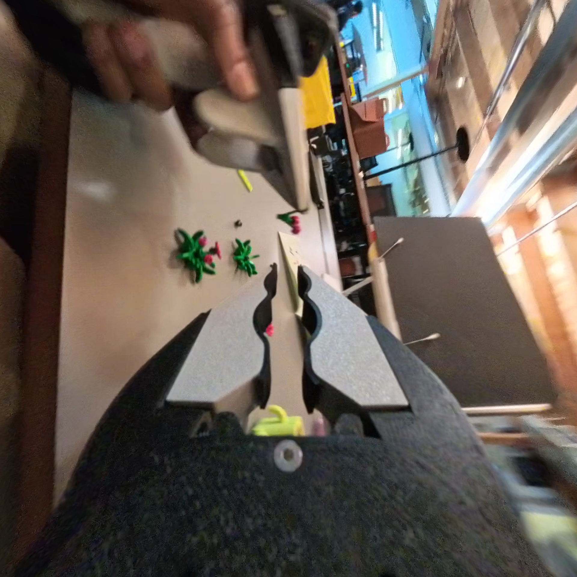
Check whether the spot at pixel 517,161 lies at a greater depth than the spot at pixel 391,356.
yes
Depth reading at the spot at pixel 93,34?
approx. 11.2 centimetres
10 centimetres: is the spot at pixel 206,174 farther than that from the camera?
yes
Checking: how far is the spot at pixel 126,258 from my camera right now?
approx. 15.3 centimetres
